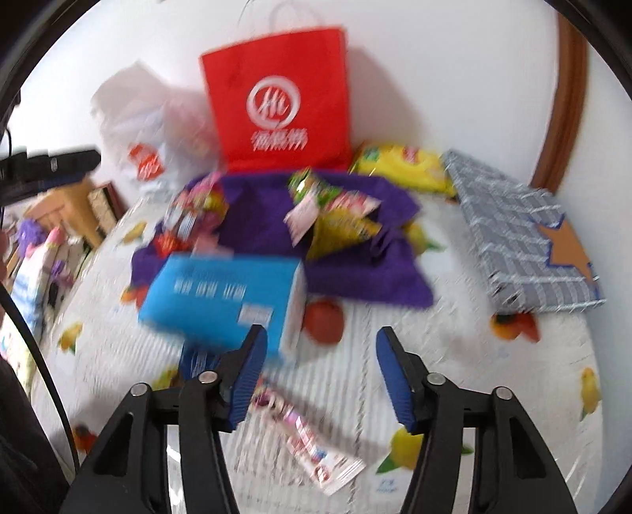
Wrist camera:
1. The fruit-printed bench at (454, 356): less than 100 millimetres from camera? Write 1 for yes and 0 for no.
0
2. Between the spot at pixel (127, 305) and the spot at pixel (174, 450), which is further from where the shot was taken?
The spot at pixel (127, 305)
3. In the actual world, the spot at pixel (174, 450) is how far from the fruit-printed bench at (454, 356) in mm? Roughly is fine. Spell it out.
Two hundred eighty-one millimetres
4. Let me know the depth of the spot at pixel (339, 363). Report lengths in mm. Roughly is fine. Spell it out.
Two hundred nine millimetres
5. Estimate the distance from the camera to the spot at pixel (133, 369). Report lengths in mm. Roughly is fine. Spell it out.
Two hundred one millimetres
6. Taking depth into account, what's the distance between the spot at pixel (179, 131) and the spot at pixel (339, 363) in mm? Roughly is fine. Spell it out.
Four hundred fifty-one millimetres
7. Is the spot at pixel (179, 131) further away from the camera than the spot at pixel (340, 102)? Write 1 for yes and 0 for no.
1
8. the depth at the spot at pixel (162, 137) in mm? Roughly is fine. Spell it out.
Three hundred fifteen millimetres
